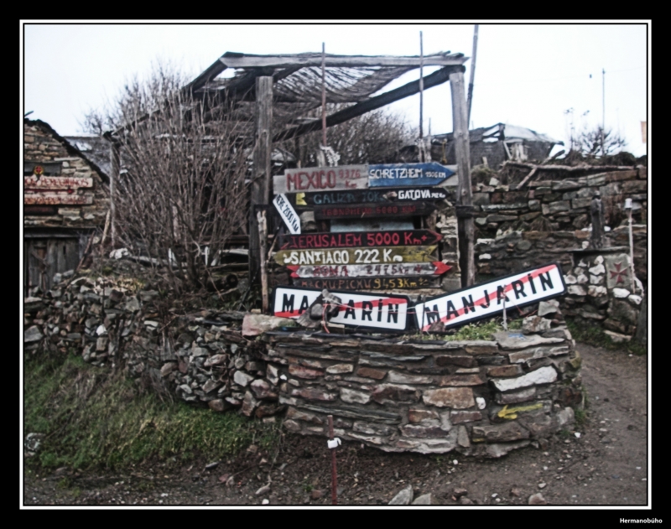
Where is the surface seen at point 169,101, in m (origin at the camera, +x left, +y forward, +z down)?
(2.30, 7.69, -2.26)

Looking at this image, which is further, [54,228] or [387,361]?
[54,228]

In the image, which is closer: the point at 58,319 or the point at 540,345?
the point at 540,345

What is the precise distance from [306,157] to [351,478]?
33.8 ft

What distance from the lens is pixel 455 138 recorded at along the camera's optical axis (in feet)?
23.7

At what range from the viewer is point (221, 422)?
255 inches

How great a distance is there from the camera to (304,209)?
700 cm

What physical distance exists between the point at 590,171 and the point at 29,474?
1065cm

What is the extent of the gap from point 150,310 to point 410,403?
391 centimetres

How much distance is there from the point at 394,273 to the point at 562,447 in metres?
2.58

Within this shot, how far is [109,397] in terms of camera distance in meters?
7.28

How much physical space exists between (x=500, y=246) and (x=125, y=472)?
7766 millimetres

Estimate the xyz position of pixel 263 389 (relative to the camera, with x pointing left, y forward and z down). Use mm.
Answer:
(828, 6402, 1443)

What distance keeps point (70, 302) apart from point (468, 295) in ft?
21.4

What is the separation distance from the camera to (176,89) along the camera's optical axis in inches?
318

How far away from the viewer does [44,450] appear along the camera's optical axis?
22.6ft

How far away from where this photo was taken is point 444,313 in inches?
241

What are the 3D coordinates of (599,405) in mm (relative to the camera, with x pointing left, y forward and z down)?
(-3059, 6430, 1634)

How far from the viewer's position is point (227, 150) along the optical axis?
778cm

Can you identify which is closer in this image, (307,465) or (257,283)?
(307,465)

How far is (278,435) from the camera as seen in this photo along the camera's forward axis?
6.16m

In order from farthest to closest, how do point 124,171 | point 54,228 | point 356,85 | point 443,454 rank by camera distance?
1. point 54,228
2. point 124,171
3. point 356,85
4. point 443,454

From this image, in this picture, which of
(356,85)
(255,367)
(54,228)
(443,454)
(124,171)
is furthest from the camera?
(54,228)
